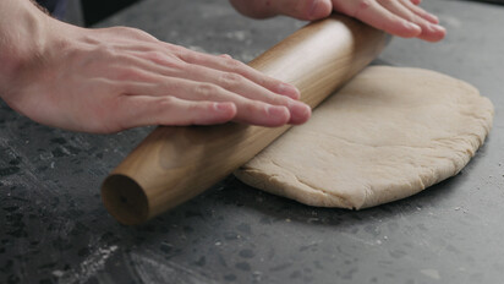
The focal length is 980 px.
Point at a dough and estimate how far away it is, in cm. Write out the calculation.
Position in the image: (377, 140)
Opposite edges: (247, 184), (489, 103)
Apparent span = sqrt((489 - 247)**2 + (184 - 103)**2) = 255 px
Actual span ~ 21.5 cm
Depth = focal length * actual span / apparent span = 980 * 21.5 / 255 = 82.6 cm
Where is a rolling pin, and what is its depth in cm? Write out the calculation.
Position in the image: (236, 142)
Opposite edges: (111, 213), (371, 27)
Apparent span = sqrt((371 - 111)**2 + (213 - 27)**2) = 320 px
Actual span ~ 24.1 cm
Depth = focal length * actual span / apparent span = 980 * 24.1 / 320 = 73.8 cm
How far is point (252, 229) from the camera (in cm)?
74.5
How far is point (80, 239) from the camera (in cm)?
72.8
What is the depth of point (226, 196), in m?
0.784
